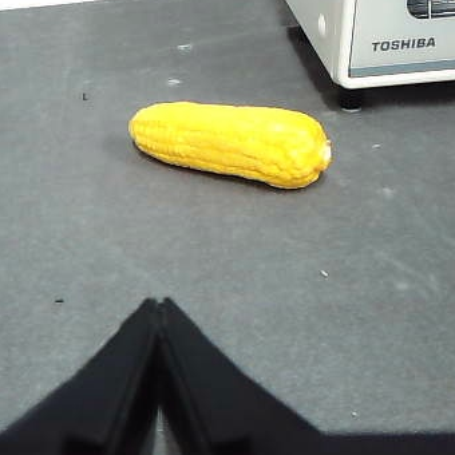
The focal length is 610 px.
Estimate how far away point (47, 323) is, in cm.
29.0
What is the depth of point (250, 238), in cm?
32.9
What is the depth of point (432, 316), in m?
0.274
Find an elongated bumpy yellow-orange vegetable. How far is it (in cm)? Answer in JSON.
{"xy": [279, 147], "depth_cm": 34.3}
